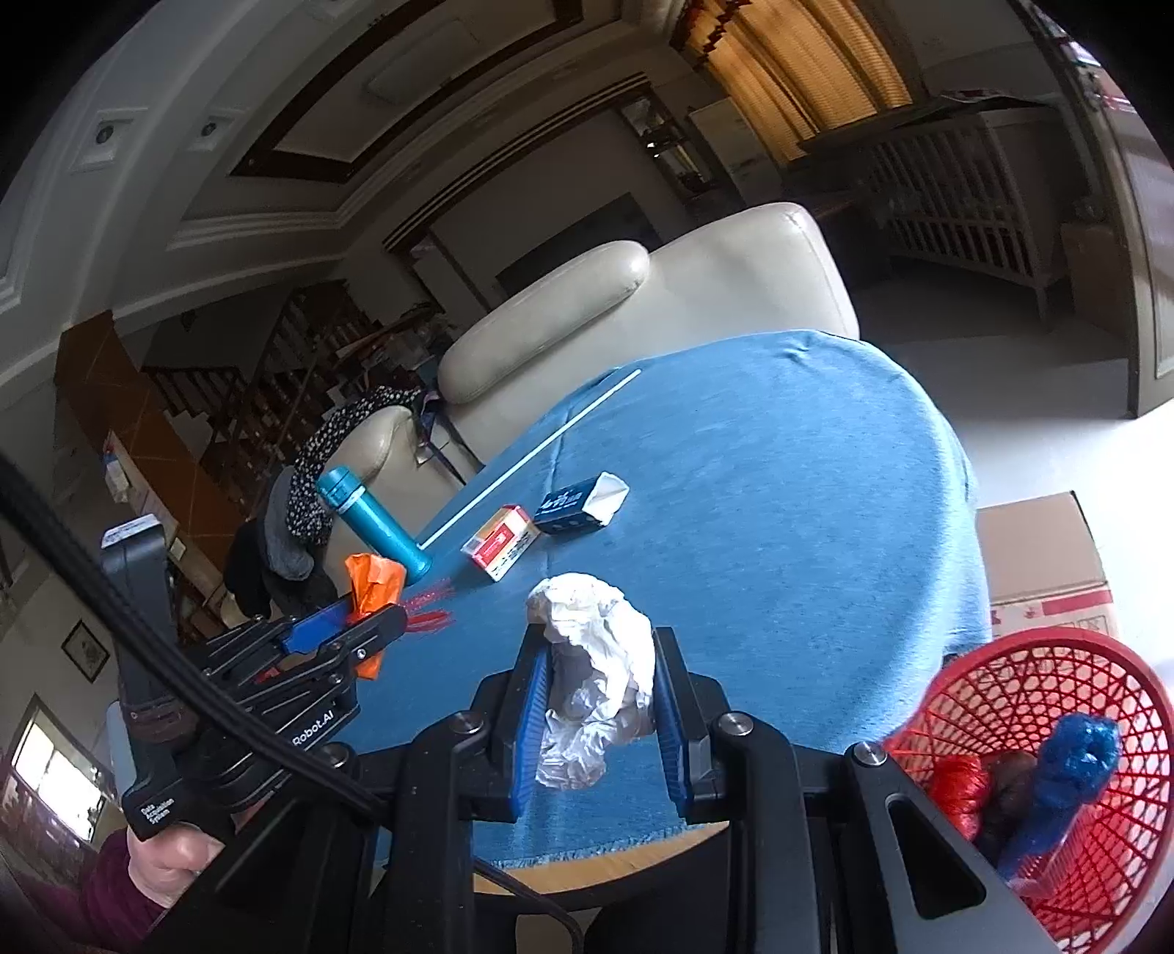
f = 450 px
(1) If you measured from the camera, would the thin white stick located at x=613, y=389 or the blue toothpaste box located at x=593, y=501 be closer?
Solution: The blue toothpaste box.
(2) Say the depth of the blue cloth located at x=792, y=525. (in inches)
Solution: 12.7 in.
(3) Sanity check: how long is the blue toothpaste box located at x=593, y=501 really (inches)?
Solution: 4.4 in.
